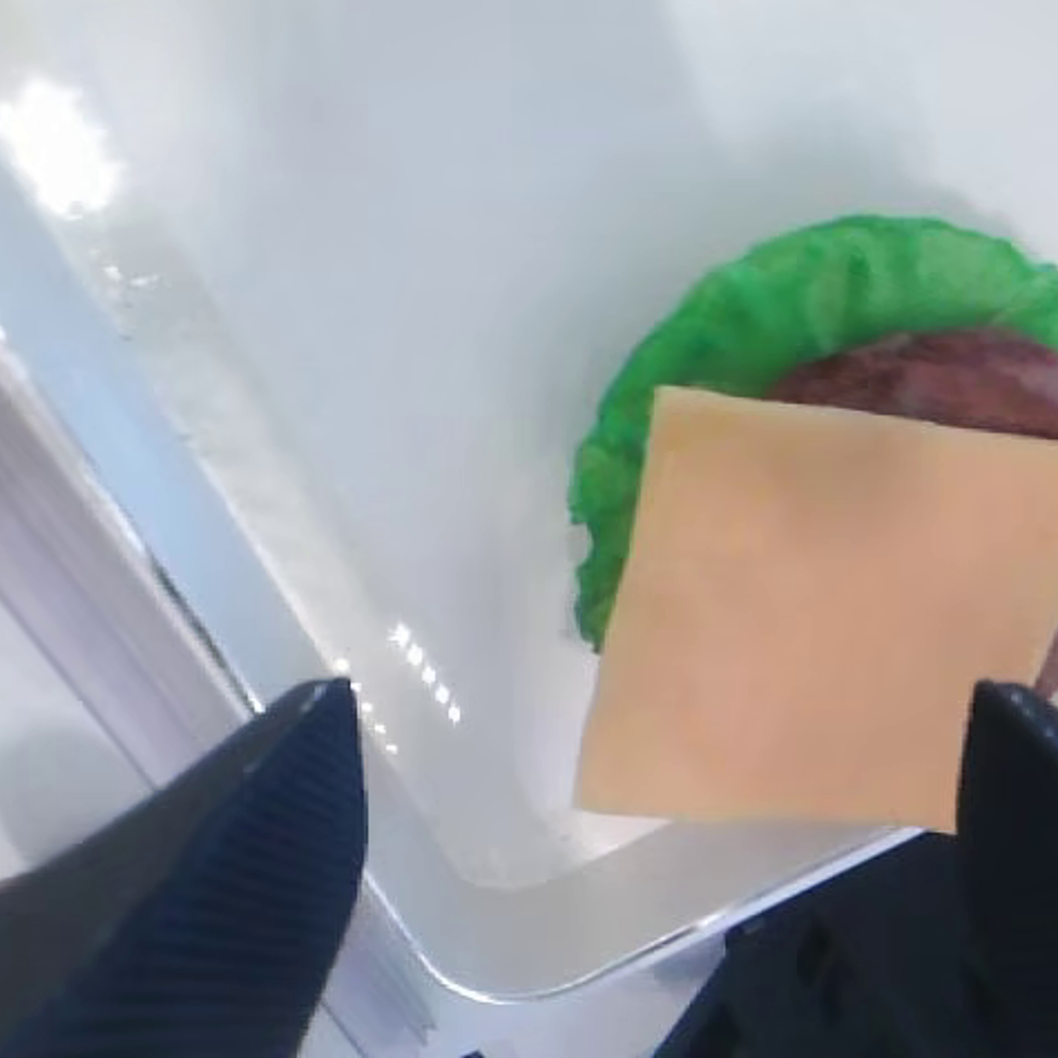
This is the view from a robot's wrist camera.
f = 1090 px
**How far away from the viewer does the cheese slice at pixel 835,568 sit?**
around 18.4 cm

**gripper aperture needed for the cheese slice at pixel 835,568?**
around 7.7 cm

